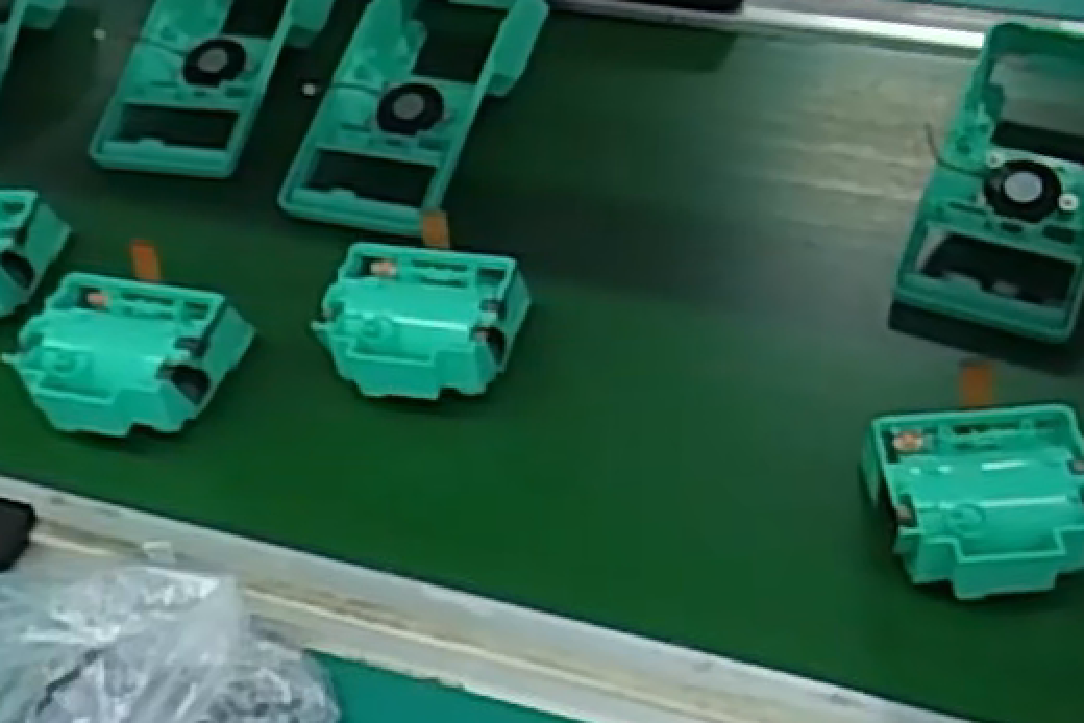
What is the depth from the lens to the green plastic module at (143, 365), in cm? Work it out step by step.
Edges: (17, 337), (238, 366)
True span parallel to the image plane ≈ 9.3 cm
Apparent span = √((238 - 17)² + (366 - 337)²) = 223 px
Focal length ≈ 1410 px
Distance from the camera = focal length · true span / apparent span = 1410 · 9.3 / 223 = 58.8 cm
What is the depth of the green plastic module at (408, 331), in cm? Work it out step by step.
Edges: (313, 322), (525, 322)
True span parallel to the image plane ≈ 9.0 cm
Apparent span = 525 - 313 = 212 px
Distance from the camera = focal length · true span / apparent span = 1410 · 9.0 / 212 = 59.9 cm
